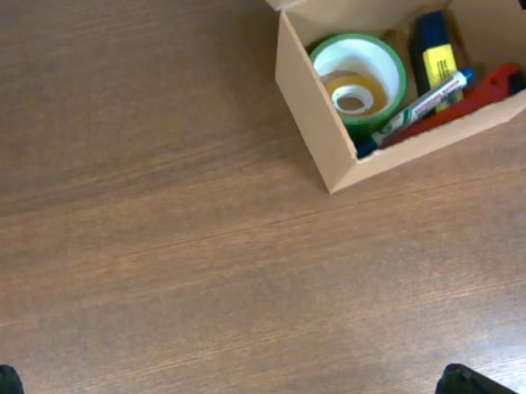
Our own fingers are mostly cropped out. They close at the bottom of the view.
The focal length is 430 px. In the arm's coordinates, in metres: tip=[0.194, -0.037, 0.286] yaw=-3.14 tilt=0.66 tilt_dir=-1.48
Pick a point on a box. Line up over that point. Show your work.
Box: at (509, 33)
Going straight down, the gripper lands at: (253, 337)
Error right in the image ≈ 0.220 m
Error up in the image ≈ 0.260 m
Image right, in the arm's axes = (cos(yaw), sin(yaw)) = (cos(-3.14), sin(-3.14)) = (-1.000, -0.002)
Image up, in the arm's axes = (-sin(yaw), cos(yaw)) = (0.002, -1.000)
Move = error right * image right + error up * image up = 0.220 * (-1.000, -0.002) + 0.260 * (0.002, -1.000) = (-0.219, -0.260) m
New position = tip + move = (0.194, -0.037) + (-0.219, -0.260) = (-0.025, -0.297) m
Distance to move = sqrt((-0.219)^2 + (-0.260)^2) = 0.340 m
Lined up to begin with (within 0.02 m)? 0.340 >= 0.02, so no
